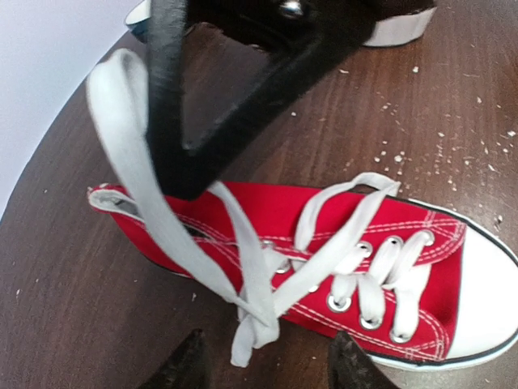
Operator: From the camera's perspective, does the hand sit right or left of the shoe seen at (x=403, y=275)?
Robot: Left
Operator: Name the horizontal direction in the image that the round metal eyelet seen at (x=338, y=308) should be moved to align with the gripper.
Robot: Left
